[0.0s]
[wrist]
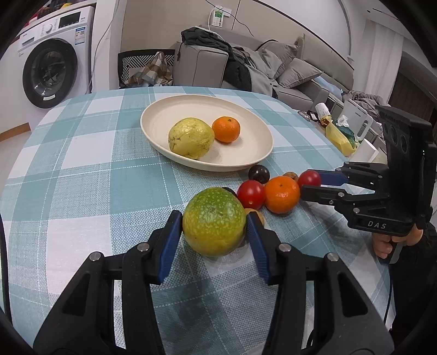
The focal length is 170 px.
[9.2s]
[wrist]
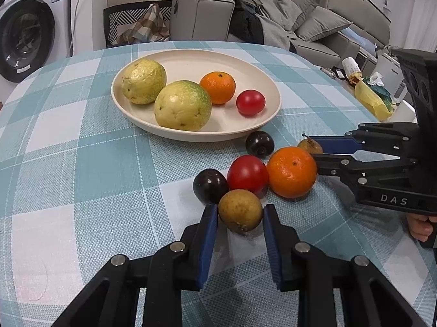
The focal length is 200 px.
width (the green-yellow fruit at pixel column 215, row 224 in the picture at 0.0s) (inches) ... 1.7
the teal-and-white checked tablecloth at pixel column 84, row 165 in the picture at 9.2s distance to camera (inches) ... 5.2
